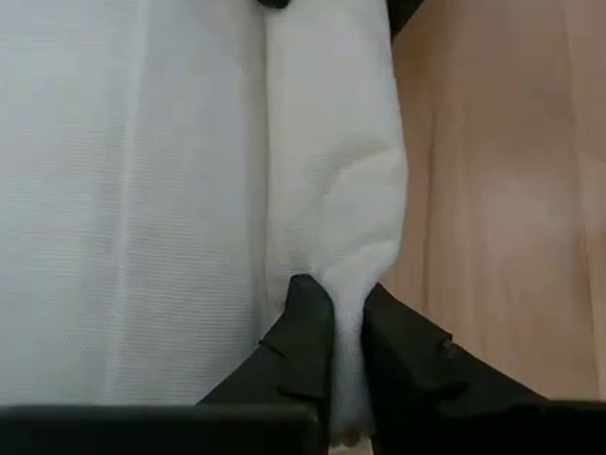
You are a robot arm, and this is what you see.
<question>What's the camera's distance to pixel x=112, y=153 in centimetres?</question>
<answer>~10.7 centimeters.</answer>
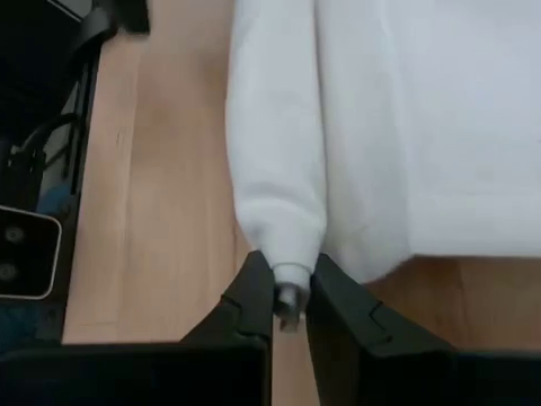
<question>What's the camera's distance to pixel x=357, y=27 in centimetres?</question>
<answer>~12.5 centimeters.</answer>
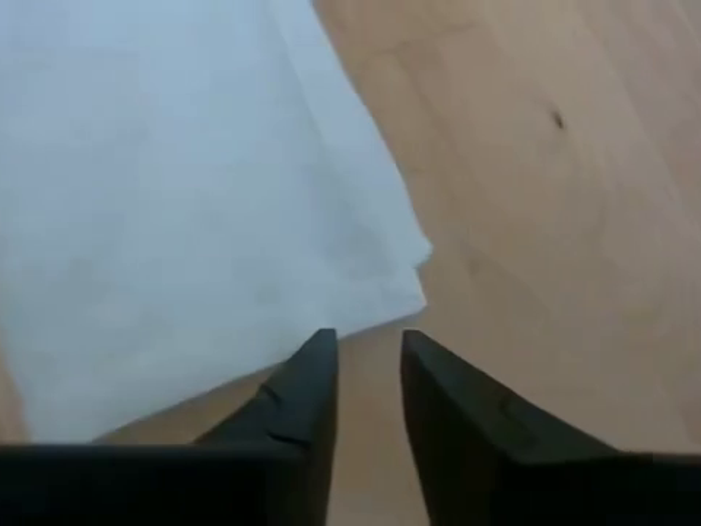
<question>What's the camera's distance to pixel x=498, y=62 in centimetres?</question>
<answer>~17.3 centimeters.</answer>
